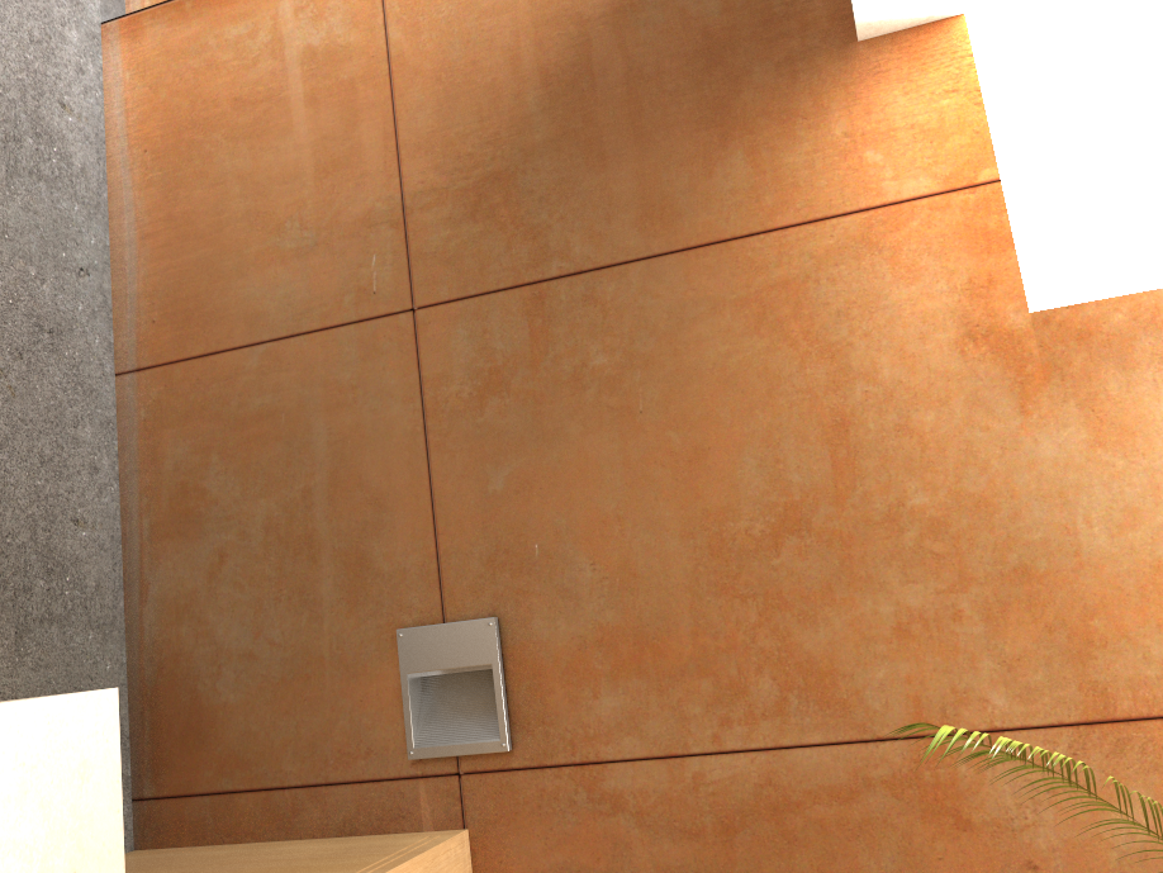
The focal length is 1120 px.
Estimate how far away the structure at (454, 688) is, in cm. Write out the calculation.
Edges: (448, 622), (462, 755)
Actual size: about 27.5 cm
Apparent size = sqrt((462 - 448)^2 + (755 - 622)^2) = 134 px
Distance from the camera = focal length * actual size / apparent size = 1120 * 27.5 / 134 = 229.9 cm
